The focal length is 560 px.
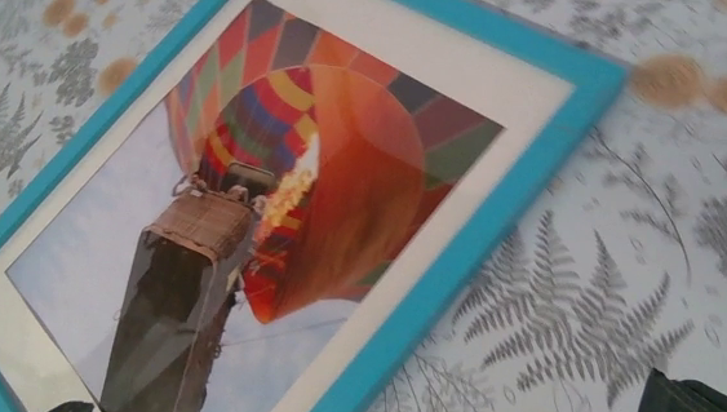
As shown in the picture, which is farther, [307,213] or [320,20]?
[320,20]

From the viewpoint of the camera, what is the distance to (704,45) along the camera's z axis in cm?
34.8

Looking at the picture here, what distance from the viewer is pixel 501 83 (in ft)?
1.239

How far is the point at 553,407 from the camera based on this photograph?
0.287 metres

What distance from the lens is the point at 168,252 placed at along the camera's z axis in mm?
399

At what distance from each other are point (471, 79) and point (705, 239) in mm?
176

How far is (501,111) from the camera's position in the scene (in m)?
0.368

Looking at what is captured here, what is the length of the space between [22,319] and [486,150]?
36.9cm

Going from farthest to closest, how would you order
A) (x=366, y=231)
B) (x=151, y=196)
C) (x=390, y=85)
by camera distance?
(x=151, y=196)
(x=390, y=85)
(x=366, y=231)

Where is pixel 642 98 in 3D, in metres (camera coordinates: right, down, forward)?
(0.172, -0.066, 0.346)

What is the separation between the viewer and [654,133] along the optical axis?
1.096ft

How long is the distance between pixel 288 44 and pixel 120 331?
25.2 centimetres

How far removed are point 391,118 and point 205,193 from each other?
5.78 inches

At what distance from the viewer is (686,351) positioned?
27.9 cm

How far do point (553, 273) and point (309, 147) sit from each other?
0.607 ft

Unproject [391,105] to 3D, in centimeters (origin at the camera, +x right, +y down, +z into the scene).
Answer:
(2.0, -7.0, 39.0)

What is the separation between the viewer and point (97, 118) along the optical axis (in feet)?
1.553

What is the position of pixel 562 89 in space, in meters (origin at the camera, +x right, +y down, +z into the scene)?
(0.128, -0.074, 0.361)

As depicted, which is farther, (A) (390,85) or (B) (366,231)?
(A) (390,85)

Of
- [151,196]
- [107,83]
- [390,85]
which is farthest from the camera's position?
[107,83]

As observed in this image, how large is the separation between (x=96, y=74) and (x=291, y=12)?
200 mm

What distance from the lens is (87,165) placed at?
0.462 m

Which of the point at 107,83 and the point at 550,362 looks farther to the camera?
the point at 107,83
